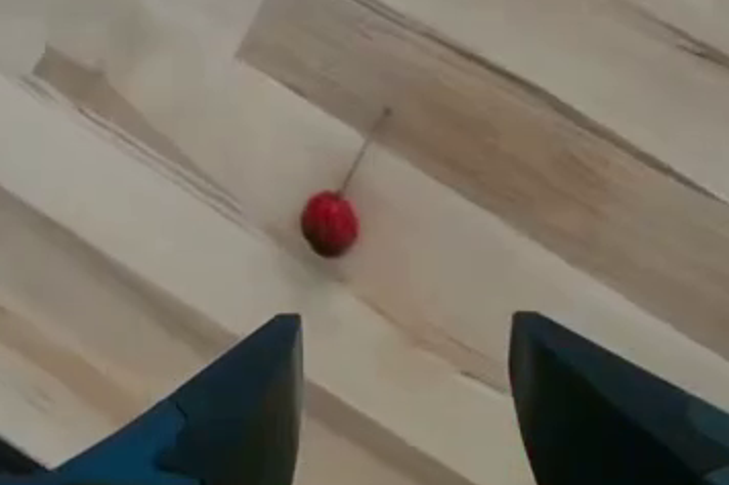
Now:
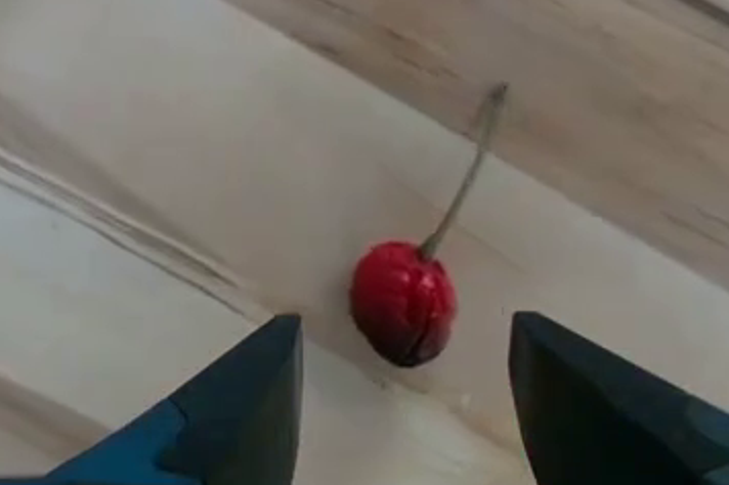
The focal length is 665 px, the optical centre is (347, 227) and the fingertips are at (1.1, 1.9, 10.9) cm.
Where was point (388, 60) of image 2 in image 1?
[327, 94]
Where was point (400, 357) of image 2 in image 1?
[327, 253]
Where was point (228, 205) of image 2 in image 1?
[239, 167]
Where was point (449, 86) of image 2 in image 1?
[359, 109]
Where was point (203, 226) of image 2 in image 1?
[226, 178]
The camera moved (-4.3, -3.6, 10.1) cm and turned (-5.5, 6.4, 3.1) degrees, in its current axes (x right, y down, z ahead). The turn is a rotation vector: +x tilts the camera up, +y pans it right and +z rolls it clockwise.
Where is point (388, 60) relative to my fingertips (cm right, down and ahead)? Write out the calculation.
Match in image 1: (327, 94)
Lens distortion: small
With the camera's turn undone = (327, 94) rotated by (5.5, -6.4, -3.1) degrees = (241, 28)
Disparity in x = 241 - 388 = -147 px
Pixels from centre = 241 - 347 = -106 px
Depth = (focal length * move right - pixels from centre * move ahead) / disparity = (665 * (-4.3) - (-106) * 10.1) / (-147) = (-2859.5 - (-1070.6)) / (-147) = -1788.9 / (-147) = 12.2 cm
Right of the camera = (x - centre x) * depth / focal length = (388 - 347) * 12.2 / 665 = 0.8 cm
Down from the camera = (y - centre y) * depth / focal length = (60 - 227) * 12.2 / 665 = -3.1 cm
From the fingertips = (right, down, depth) - fingertips = (0.8, -3.1, 12.2) - (1.1, 1.9, 10.9) = (-0.3, -5.0, 1.3) cm
Between the fingers? no
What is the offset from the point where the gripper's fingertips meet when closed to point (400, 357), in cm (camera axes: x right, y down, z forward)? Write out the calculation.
Match in image 1: (327, 253)
Lens distortion: small
With the camera's turn undone = (327, 253) rotated by (5.5, -6.4, -3.1) degrees = (252, 192)
Disparity in y = 192 - 357 = -165 px
Pixels from centre = 192 - 227 = -35 px
Depth = (focal length * move down - pixels from centre * move ahead) / disparity = (665 * (-3.6) - (-35) * 10.1) / (-165) = (-2394 - (-353.5)) / (-165) = -2040.5 / (-165) = 12.4 cm
Right of the camera = (x - centre x) * depth / focal length = (400 - 347) * 12.4 / 665 = 1.0 cm
Down from the camera = (y - centre y) * depth / focal length = (357 - 227) * 12.4 / 665 = 2.4 cm
From the fingertips = (right, down, depth) - fingertips = (1.0, 2.4, 12.4) - (1.1, 1.9, 10.9) = (-0.1, 0.5, 1.5) cm
Between the fingers? maybe
